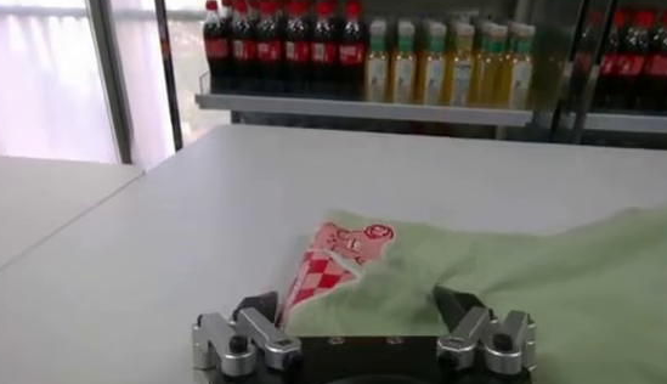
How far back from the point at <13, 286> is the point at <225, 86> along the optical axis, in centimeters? approximately 86.5 cm
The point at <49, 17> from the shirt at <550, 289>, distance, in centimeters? approximately 223.0 cm
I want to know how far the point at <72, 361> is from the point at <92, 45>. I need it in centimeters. approximately 201.8 cm
